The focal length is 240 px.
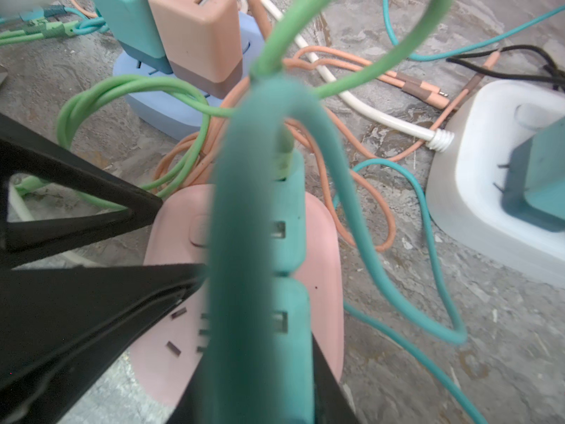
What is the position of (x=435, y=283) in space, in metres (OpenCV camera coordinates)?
(0.087, 0.038, 0.150)

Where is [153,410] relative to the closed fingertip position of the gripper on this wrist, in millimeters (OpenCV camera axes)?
(-54, 48, 23)

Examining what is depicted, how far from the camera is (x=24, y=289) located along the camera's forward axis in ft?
0.131

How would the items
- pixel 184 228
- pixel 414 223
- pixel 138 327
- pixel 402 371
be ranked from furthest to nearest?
pixel 414 223, pixel 402 371, pixel 184 228, pixel 138 327

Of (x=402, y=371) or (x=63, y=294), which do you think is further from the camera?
(x=402, y=371)

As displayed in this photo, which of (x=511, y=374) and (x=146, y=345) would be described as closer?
(x=146, y=345)

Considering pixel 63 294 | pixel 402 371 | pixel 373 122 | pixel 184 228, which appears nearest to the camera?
pixel 63 294

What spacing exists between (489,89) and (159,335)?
0.733 feet

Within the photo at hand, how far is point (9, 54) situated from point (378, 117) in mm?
322

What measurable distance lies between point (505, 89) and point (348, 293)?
14.8cm

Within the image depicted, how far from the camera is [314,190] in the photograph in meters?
0.162

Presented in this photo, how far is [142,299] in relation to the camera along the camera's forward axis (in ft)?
0.211

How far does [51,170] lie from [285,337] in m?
0.096

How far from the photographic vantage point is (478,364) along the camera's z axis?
139 mm

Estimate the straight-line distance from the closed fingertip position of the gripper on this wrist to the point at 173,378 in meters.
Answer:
0.038

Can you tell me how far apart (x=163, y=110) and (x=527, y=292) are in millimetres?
235

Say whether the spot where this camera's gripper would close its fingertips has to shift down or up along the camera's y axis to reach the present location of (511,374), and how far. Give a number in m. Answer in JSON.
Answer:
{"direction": "down", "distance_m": 0.029}

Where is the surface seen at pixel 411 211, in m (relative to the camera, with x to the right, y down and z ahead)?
(0.081, -0.001, 0.163)

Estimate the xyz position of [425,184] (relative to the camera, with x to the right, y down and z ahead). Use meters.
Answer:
(0.093, -0.017, 0.170)

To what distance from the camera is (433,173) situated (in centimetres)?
16.2

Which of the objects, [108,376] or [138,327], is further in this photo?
[108,376]

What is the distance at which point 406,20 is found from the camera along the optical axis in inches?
8.58

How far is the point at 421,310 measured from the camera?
14.5 centimetres

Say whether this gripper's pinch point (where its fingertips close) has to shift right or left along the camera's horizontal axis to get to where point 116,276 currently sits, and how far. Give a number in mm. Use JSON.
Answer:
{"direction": "left", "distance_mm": 31}

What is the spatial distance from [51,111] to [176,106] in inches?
4.83

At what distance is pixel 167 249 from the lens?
0.113 meters

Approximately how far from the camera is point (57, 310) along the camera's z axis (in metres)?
0.043
